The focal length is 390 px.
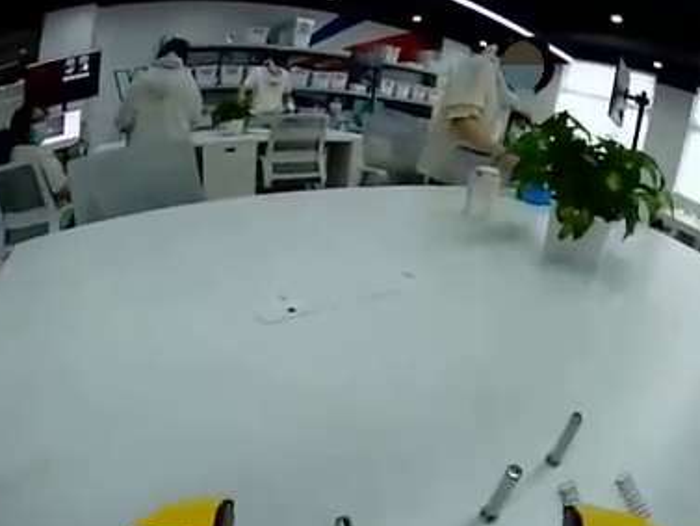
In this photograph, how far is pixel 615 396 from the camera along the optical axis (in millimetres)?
366

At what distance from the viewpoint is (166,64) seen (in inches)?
77.53

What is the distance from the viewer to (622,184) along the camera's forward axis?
25.36 inches

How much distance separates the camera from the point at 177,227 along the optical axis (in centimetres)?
78.8

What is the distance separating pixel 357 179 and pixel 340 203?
1950 mm

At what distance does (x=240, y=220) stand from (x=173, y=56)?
1832mm

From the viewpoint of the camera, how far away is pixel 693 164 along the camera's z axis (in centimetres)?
371.9

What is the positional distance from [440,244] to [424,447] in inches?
21.24

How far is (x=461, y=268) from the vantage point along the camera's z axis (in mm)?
678

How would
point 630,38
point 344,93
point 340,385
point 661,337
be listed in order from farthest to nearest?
point 344,93
point 630,38
point 661,337
point 340,385

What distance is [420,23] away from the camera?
5.672 meters

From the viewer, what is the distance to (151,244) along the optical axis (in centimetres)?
69.6

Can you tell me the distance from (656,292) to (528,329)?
50.0 cm

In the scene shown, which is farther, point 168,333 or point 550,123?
point 550,123

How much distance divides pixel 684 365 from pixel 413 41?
6.627m

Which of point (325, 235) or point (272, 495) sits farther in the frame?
point (325, 235)

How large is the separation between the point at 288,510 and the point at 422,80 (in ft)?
20.419

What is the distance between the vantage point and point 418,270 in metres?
0.654

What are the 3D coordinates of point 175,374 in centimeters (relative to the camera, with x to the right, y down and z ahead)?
(-18.3, 10.7, 36.6)

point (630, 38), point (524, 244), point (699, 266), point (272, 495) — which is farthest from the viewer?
point (630, 38)

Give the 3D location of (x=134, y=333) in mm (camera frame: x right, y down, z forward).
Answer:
(-268, 74, 426)

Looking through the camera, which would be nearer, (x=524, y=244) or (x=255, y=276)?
(x=255, y=276)

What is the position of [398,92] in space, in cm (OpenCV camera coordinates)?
(63.7, -258.4, 547.1)
